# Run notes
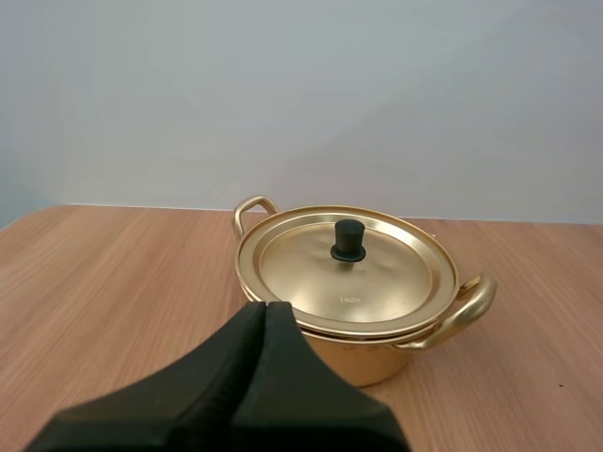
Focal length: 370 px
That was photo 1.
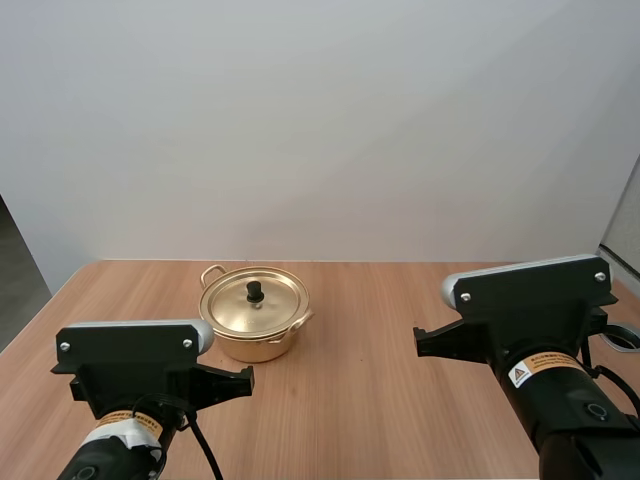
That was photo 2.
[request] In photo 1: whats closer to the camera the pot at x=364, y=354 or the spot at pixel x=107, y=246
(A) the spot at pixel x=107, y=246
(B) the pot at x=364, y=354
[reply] B
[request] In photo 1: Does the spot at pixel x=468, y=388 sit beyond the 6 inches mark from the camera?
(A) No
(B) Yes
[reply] B
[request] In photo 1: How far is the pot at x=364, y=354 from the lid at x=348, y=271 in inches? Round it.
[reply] 2 inches
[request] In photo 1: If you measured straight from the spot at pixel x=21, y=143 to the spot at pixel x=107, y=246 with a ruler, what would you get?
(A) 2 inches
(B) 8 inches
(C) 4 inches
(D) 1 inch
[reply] B
